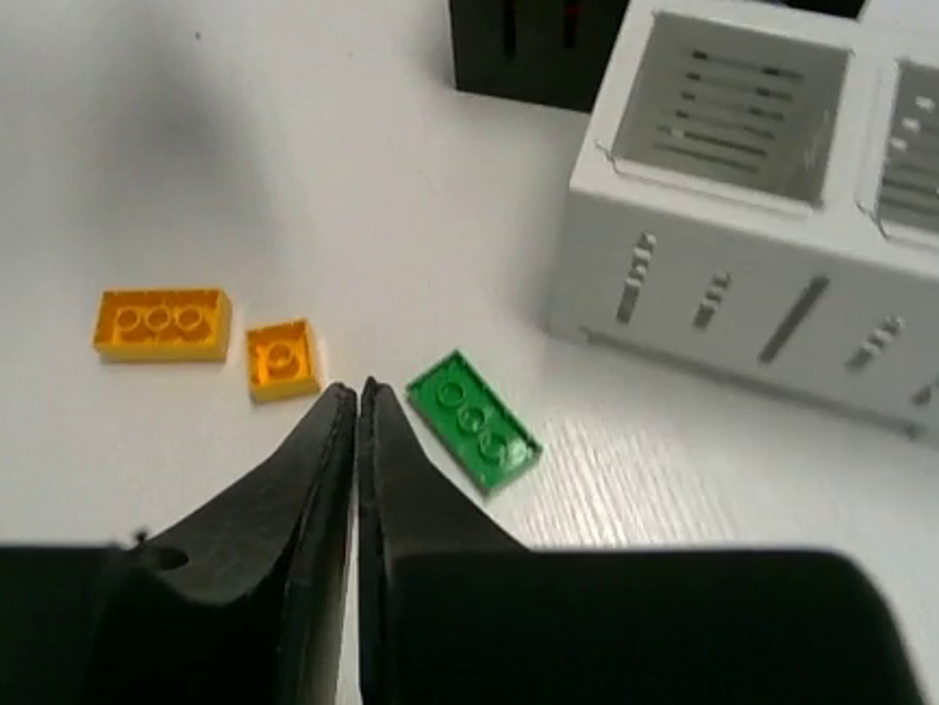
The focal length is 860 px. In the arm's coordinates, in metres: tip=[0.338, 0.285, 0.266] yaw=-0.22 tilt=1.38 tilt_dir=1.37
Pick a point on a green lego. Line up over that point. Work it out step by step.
Green lego: pixel (451, 394)
Where the gripper would land: (433, 620)
Error right in the picture ≈ 0.009 m
Error up in the picture ≈ 0.100 m
Picture right, in the arm's axes = (cos(yaw), sin(yaw)) = (cos(-0.22), sin(-0.22)) = (0.976, -0.218)
Picture up, in the arm's axes = (-sin(yaw), cos(yaw)) = (0.218, 0.976)
Move = error right × picture right + error up × picture up = 0.009 × (0.976, -0.218) + 0.100 × (0.218, 0.976) = (0.031, 0.096) m
Target = tip + move = (0.338, 0.285) + (0.031, 0.096) = (0.369, 0.381) m
Distance to move = √(0.031² + 0.096²) = 0.101 m
Lined up before moving (within 0.02 m)? 0.101 ≥ 0.02, so no
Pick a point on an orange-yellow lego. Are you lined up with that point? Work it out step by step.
Orange-yellow lego: pixel (142, 323)
Where the gripper would land: (433, 620)
Error right in the picture ≈ -0.145 m
Error up in the picture ≈ 0.140 m
Picture right, in the arm's axes = (cos(yaw), sin(yaw)) = (cos(-0.22), sin(-0.22)) = (0.976, -0.218)
Picture up, in the arm's axes = (-sin(yaw), cos(yaw)) = (0.218, 0.976)
Move = error right × picture right + error up × picture up = -0.145 × (0.976, -0.218) + 0.140 × (0.218, 0.976) = (-0.111, 0.168) m
Target = tip + move = (0.338, 0.285) + (-0.111, 0.168) = (0.227, 0.453) m
Distance to move = √((-0.111)² + 0.168²) = 0.201 m
Lined up (within 0.02 m)? 0.201 ≥ 0.02, so no
